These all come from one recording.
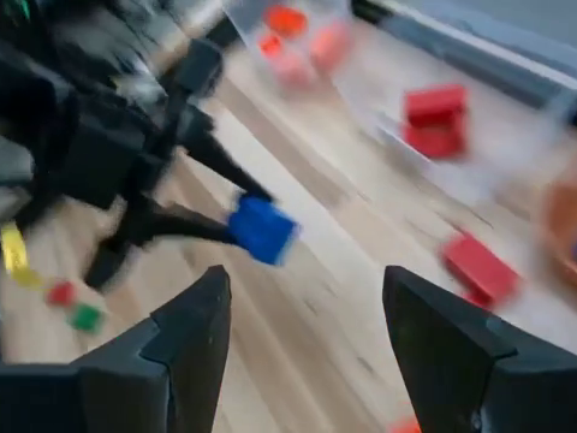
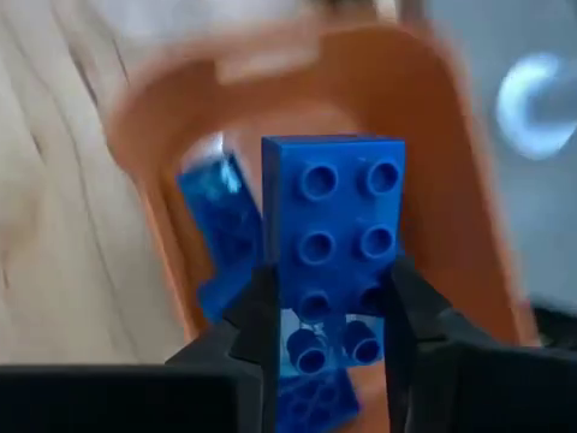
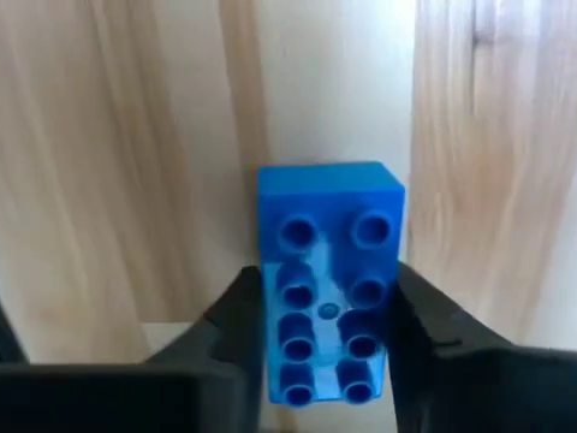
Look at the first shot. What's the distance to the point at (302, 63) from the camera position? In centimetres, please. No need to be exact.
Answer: It's roughly 52 cm from the lens.
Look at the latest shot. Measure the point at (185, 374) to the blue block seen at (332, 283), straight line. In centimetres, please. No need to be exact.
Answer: Best guess: 5 cm.
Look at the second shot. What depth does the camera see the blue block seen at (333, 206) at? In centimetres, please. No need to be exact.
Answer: I'd estimate 9 cm.
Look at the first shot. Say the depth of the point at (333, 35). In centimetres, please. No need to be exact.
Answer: 51 cm.
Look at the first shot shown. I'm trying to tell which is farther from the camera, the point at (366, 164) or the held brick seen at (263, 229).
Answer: The point at (366, 164) is further.
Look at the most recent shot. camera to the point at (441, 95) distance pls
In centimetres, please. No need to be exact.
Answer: 9 cm.
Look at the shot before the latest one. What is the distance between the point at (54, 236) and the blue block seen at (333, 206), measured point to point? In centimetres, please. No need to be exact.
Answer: Looks like 17 cm.
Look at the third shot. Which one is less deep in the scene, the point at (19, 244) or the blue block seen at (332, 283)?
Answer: I'd say the blue block seen at (332, 283).
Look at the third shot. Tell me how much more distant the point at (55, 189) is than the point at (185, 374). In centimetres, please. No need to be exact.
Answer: by 7 cm
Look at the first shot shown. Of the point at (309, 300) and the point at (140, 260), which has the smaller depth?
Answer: The point at (309, 300) is in front.
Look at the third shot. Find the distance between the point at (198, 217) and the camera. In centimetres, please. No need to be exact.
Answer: It's roughly 10 cm from the lens.
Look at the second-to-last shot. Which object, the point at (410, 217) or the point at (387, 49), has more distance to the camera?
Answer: It would be the point at (410, 217).
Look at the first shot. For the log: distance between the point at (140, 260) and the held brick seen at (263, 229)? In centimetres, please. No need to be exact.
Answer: Around 35 cm.
